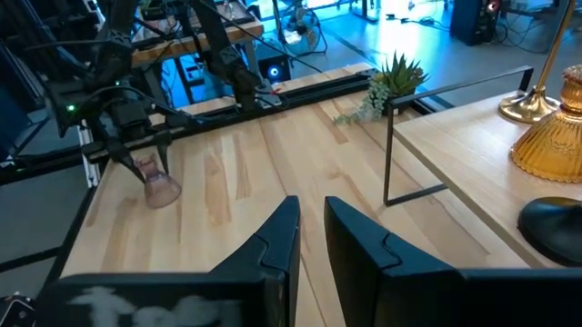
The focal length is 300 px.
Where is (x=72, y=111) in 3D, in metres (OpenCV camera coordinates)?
(-0.374, -0.086, 0.504)

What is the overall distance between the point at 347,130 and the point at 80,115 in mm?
519

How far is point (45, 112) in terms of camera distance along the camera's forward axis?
335.2cm

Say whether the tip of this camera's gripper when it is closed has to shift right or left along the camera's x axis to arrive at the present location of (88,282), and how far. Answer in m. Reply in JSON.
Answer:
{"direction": "left", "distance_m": 0.034}

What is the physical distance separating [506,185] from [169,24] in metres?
1.75

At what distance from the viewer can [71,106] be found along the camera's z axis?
19.77 inches

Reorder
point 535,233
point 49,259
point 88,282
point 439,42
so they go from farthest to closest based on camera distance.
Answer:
point 439,42 > point 49,259 > point 535,233 > point 88,282

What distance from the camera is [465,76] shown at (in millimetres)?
2541

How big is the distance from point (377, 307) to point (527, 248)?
0.23 metres

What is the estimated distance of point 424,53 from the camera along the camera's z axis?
3098 millimetres

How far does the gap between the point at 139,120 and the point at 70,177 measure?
7.358 feet

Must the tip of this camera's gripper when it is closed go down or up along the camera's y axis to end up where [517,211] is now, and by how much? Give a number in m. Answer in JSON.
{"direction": "down", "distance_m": 0.025}

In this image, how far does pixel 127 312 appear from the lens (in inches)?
1.33

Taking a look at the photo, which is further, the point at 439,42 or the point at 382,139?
the point at 439,42

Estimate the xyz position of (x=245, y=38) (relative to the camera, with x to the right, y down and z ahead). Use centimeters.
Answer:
(-22.8, -63.1, 151.9)

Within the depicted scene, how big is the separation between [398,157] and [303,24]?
11.218 ft

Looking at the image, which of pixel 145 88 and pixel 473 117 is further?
pixel 145 88

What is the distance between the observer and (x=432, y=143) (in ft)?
1.13

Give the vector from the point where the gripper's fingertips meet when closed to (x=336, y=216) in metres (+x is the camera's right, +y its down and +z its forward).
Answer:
(0.004, -0.002, -0.021)

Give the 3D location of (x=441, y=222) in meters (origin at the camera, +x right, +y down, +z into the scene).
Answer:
(0.221, 0.089, 0.428)

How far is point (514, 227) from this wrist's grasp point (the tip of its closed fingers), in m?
0.22

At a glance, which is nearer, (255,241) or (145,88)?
(255,241)

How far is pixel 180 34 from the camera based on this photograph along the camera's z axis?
161.6 cm

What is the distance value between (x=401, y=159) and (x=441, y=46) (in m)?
3.21

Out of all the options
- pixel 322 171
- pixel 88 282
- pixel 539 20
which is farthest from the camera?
pixel 539 20

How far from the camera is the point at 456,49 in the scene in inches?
119.58

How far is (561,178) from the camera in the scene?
26.8 cm
